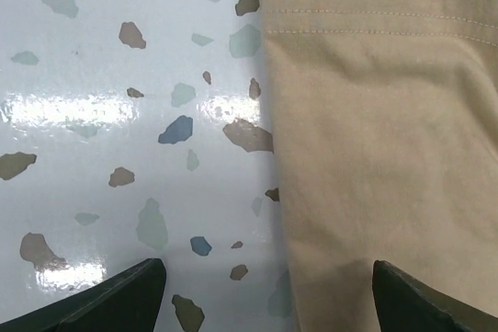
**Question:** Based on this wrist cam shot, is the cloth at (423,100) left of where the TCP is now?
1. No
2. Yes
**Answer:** 1.

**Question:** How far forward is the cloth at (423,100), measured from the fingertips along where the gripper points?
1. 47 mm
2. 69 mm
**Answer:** 2.

